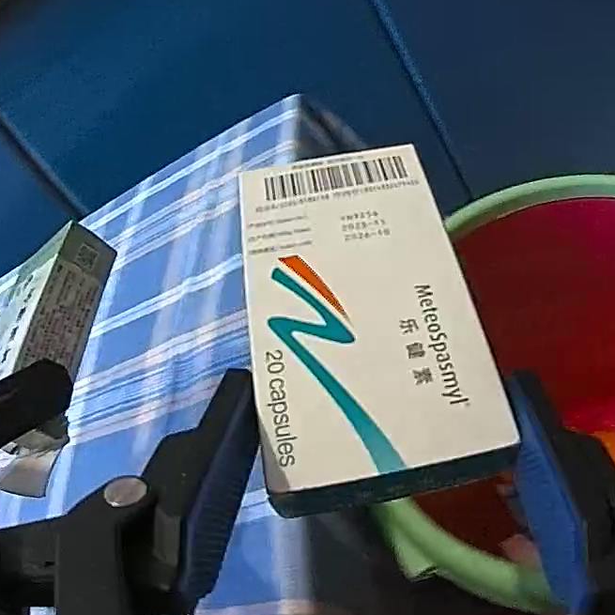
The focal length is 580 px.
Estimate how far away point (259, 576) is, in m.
0.180
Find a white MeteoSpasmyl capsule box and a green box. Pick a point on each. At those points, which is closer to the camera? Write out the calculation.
White MeteoSpasmyl capsule box: at (367, 328), depth ~ 11.8 cm
Green box: at (49, 309), depth ~ 18.2 cm
Depths: 11.8 < 18.2
Closer: white MeteoSpasmyl capsule box
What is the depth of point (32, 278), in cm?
19.9
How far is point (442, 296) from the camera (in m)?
0.123
